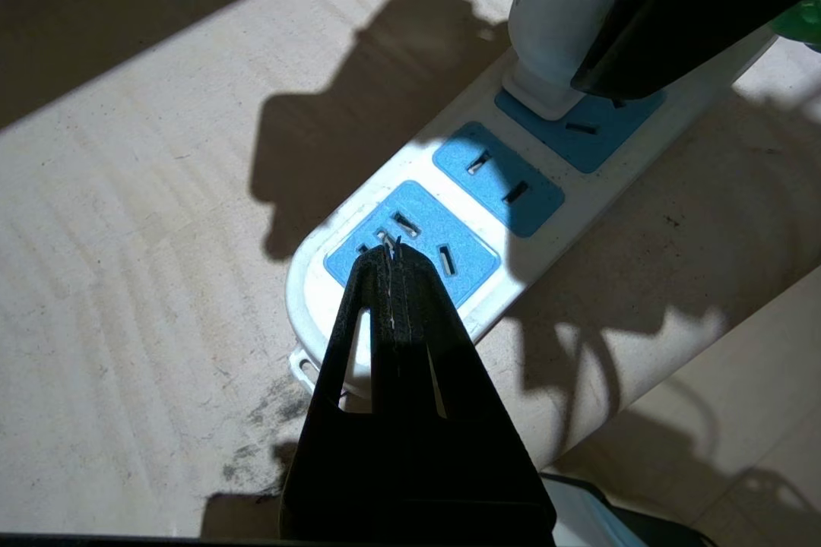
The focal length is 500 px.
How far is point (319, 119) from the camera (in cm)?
20.0
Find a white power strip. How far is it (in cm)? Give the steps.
Position in the image: (530, 253)
Endpoints: (443, 110), (570, 244)
Size in the image = √((570 - 443)² + (244 - 110)²) = 185 px
Real size ≈ 5.7 cm
Depth = focal length · real size / size in the image = 500 · 5.7 / 185 = 15.4 cm
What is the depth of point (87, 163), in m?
0.201
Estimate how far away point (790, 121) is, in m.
0.185
